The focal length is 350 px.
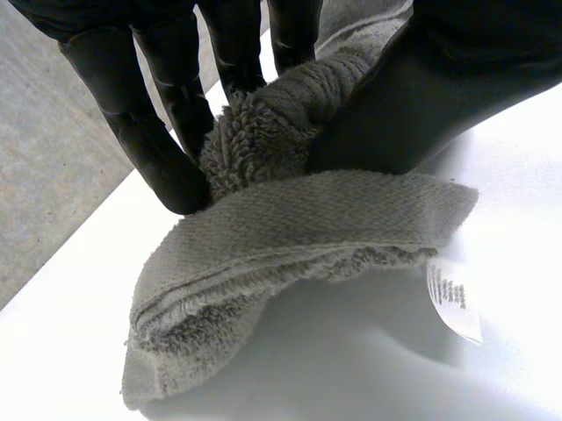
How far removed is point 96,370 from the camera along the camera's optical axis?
329 mm

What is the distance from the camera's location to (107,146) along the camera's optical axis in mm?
622

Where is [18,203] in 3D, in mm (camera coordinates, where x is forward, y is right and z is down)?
(547, -421, -17)

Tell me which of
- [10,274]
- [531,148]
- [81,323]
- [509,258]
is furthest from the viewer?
[10,274]

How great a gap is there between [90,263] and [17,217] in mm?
176

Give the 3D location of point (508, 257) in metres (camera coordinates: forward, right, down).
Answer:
(0.252, 0.167, 0.032)

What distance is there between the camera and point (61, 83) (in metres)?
0.566

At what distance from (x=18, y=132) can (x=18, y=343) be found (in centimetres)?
31.9

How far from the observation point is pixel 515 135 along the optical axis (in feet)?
1.057

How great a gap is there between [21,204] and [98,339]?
331 millimetres

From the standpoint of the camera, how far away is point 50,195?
0.573m

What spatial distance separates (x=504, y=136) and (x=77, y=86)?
0.630 meters

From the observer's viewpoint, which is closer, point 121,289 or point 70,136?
point 121,289

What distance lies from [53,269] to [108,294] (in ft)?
0.676

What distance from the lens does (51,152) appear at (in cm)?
56.7

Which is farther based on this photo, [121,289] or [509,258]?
[121,289]

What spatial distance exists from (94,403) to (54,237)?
0.379m

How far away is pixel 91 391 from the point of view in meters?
0.313

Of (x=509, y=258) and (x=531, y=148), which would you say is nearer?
(x=509, y=258)

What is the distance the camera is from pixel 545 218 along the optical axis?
0.261m

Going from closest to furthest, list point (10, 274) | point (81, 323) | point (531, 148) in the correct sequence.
point (531, 148), point (81, 323), point (10, 274)

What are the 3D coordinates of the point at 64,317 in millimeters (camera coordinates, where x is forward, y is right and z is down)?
(422, -268, 128)

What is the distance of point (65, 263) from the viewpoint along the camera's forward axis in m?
0.533
